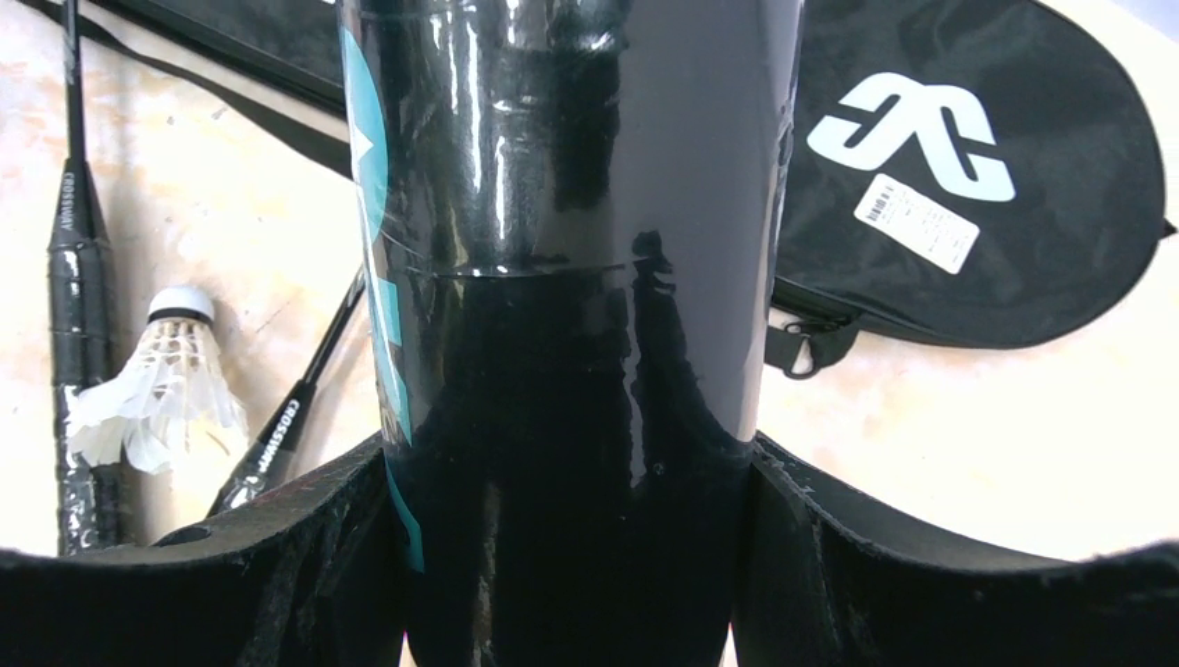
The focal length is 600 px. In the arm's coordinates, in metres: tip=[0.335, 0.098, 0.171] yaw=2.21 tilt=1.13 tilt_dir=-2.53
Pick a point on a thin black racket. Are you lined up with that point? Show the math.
Thin black racket: at (88, 531)
Spot straight below the gripper: (574, 420)
Offset right in the image ≈ -0.203 m
Offset up in the image ≈ -0.036 m
Image right, in the arm's axes = (cos(yaw), sin(yaw)) = (cos(2.21), sin(2.21)) = (-0.597, 0.803)
Image up, in the arm's axes = (-sin(yaw), cos(yaw)) = (-0.803, -0.597)
Move = offset right * image right + offset up * image up = -0.203 * (-0.597, 0.803) + (-0.036) * (-0.803, -0.597) = (0.150, -0.142) m
New position = tip + move = (0.335, 0.098) + (0.150, -0.142) = (0.485, -0.044) m
Distance to move = sqrt(0.150^2 + (-0.142)^2) = 0.207 m
Lined up (within 0.02 m)? 0.207 >= 0.02, so no
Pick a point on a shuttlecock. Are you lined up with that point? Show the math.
Shuttlecock: at (166, 403)
Spot straight below the gripper: (574, 420)
Offset right in the image ≈ -0.160 m
Offset up in the image ≈ 0.017 m
Image right, in the arm's axes = (cos(yaw), sin(yaw)) = (cos(2.21), sin(2.21)) = (-0.597, 0.803)
Image up, in the arm's axes = (-sin(yaw), cos(yaw)) = (-0.803, -0.597)
Move = offset right * image right + offset up * image up = -0.160 * (-0.597, 0.803) + 0.017 * (-0.803, -0.597) = (0.082, -0.139) m
New position = tip + move = (0.335, 0.098) + (0.082, -0.139) = (0.417, -0.041) m
Distance to move = sqrt(0.082^2 + (-0.139)^2) = 0.161 m
Lined up (within 0.02 m)? 0.161 >= 0.02, so no
